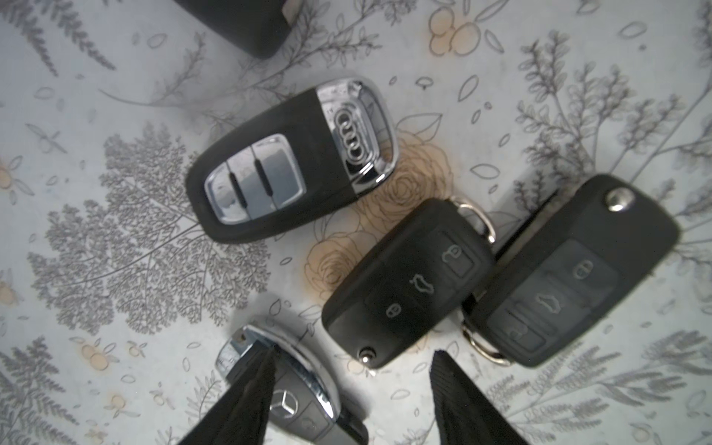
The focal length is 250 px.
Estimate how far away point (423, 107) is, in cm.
9.0
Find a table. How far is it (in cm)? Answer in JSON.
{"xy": [115, 308], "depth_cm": 12.6}
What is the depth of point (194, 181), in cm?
9.3
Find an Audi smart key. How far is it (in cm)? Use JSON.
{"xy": [293, 161], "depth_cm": 8.5}
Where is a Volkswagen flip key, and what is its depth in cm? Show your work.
Pixel: (408, 284)
Edge pixels: (340, 347), (471, 225)
Size in the image = sqrt((471 - 340)**2 + (347 - 225)**2) = 179 px
Real size ~ 6.3 cm
Depth = focal length * real size / size in the image = 250 * 6.3 / 179 = 8.8 cm
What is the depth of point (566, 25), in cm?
8.0
